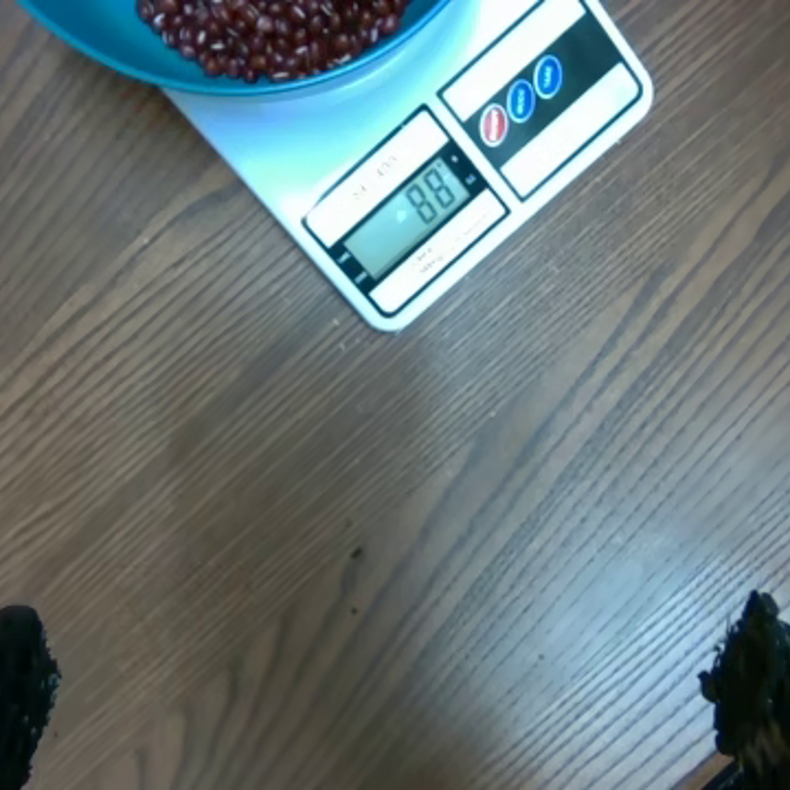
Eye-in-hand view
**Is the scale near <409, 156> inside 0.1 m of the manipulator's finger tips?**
No

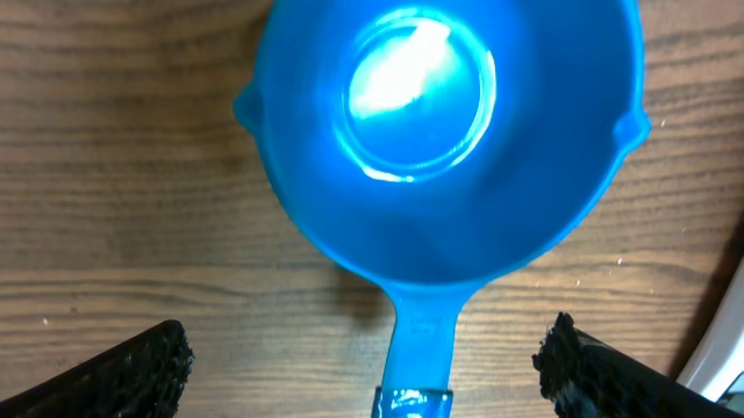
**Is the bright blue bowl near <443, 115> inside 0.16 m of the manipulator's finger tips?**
Yes

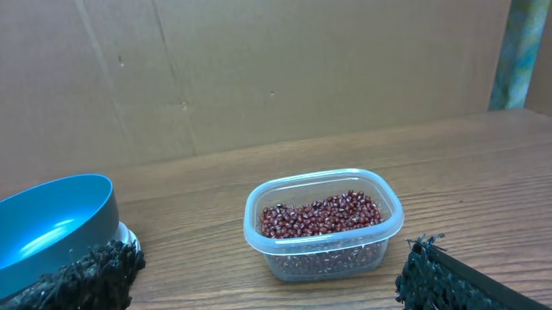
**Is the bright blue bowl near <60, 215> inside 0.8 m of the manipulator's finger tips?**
Yes

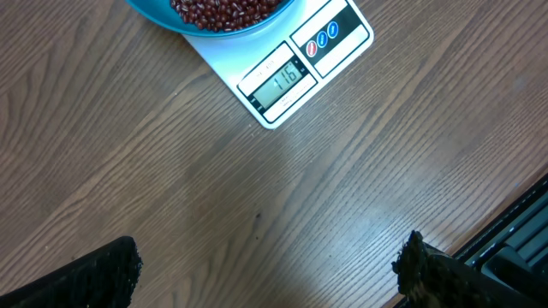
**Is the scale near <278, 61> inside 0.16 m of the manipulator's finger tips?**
No

